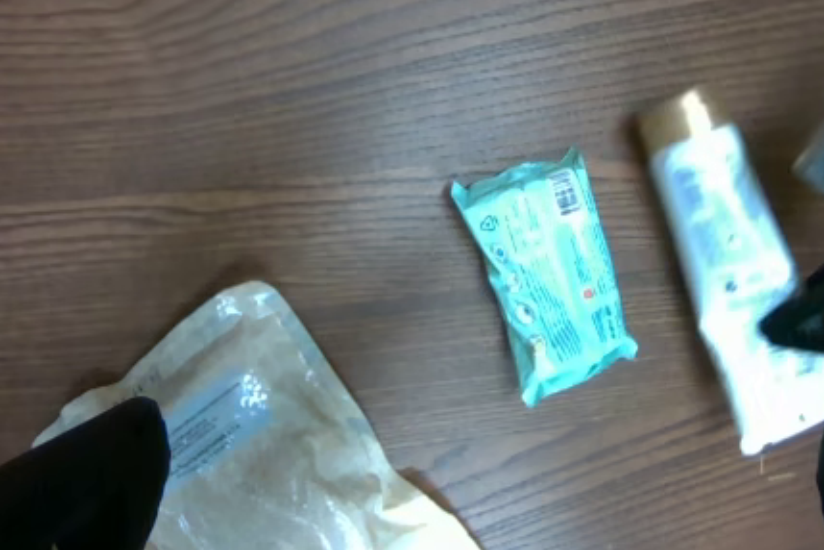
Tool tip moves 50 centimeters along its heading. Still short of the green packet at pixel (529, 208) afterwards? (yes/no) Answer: no
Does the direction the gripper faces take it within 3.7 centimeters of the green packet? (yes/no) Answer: no
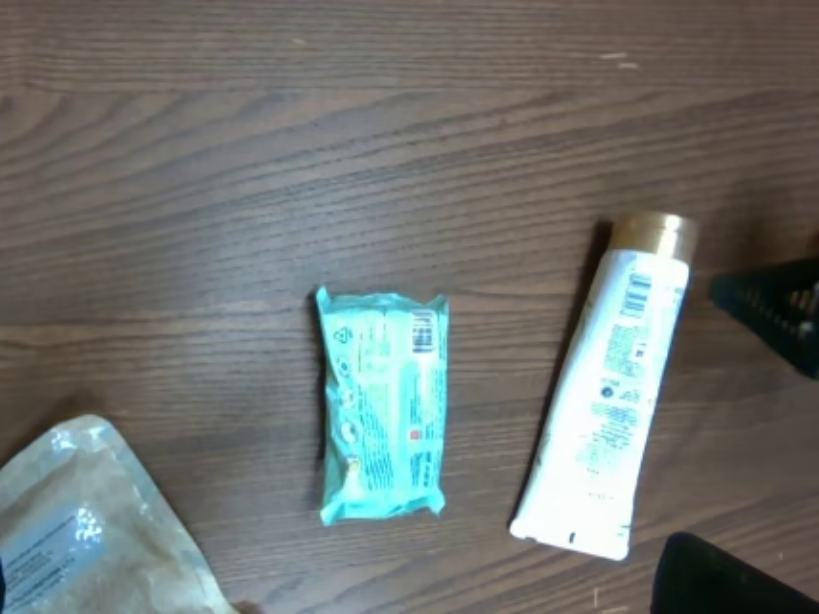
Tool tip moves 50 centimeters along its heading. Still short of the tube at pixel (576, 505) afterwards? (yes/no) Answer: no
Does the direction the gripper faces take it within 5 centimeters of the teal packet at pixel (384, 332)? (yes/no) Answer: no
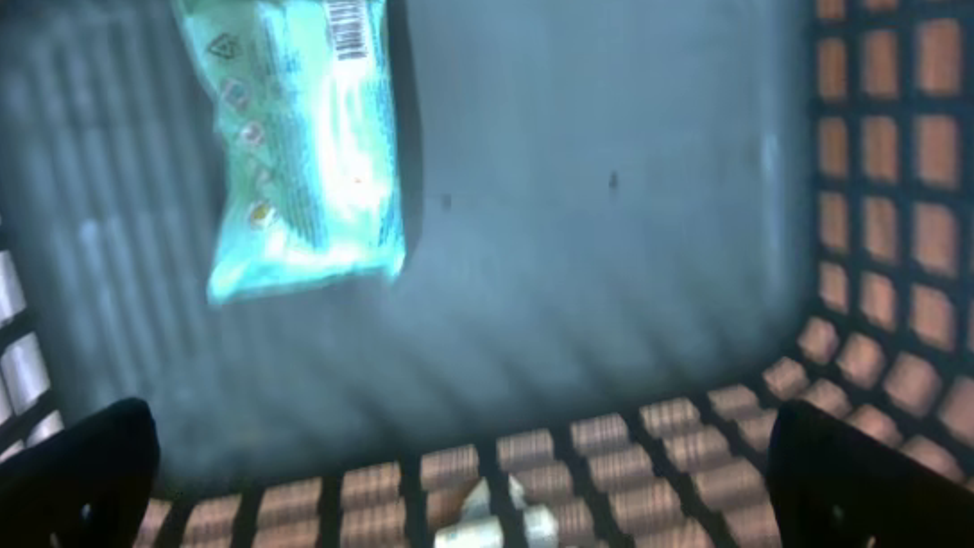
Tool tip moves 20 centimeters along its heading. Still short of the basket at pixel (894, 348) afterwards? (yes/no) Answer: no
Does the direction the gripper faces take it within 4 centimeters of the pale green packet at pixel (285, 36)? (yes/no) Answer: no
